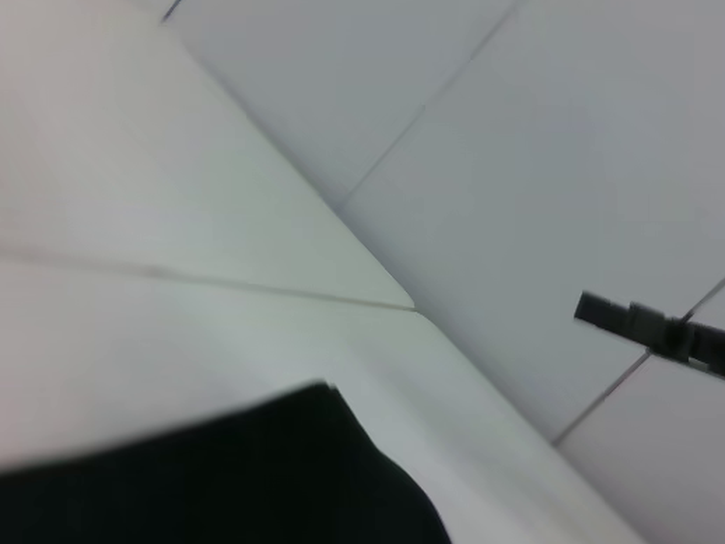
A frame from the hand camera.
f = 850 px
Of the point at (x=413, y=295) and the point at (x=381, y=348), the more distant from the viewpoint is the point at (x=413, y=295).
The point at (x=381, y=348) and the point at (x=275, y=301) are 13.7cm apart.
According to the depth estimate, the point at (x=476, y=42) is 98.8cm from the camera.
